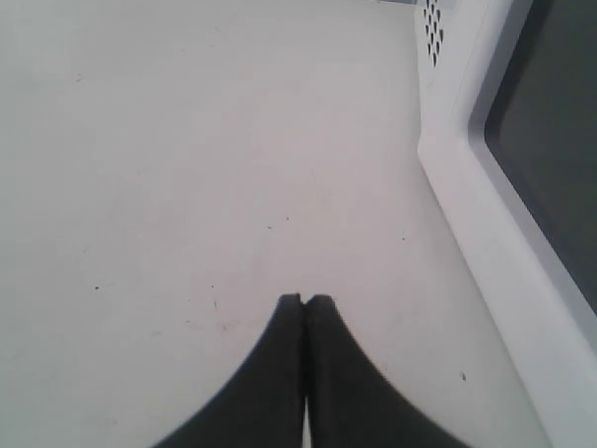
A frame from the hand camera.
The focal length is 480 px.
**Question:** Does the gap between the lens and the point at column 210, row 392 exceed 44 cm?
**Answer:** no

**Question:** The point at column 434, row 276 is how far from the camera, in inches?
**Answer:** 12.1 in

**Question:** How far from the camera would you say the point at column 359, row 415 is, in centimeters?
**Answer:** 7.1 cm

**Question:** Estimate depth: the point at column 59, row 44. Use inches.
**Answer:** 19.3 in

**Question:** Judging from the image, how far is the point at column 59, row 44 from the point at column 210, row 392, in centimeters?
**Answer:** 41.6 cm

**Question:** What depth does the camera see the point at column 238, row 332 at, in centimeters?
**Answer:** 26.4 cm

